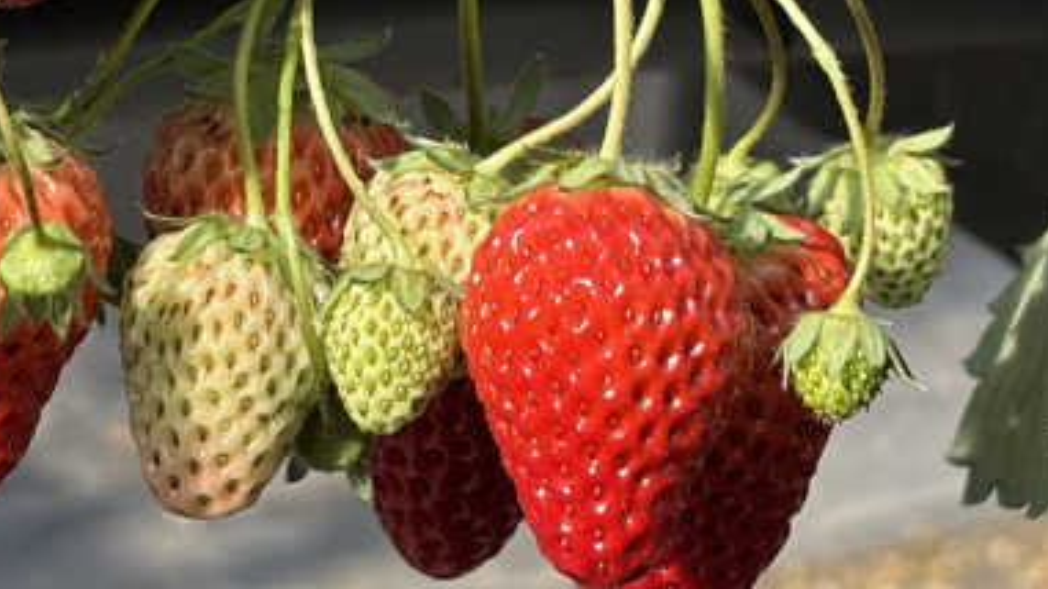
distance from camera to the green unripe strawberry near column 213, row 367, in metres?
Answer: Depth: 0.542 metres.
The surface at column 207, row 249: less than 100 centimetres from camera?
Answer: Yep.
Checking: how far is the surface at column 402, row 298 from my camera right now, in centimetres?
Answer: Estimated at 52.7 centimetres.
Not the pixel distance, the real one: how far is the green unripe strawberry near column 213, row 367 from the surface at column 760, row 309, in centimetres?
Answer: Around 7.2 centimetres, point to point.
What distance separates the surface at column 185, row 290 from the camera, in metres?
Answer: About 0.547 metres from the camera.
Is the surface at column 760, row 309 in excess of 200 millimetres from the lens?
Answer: Yep.
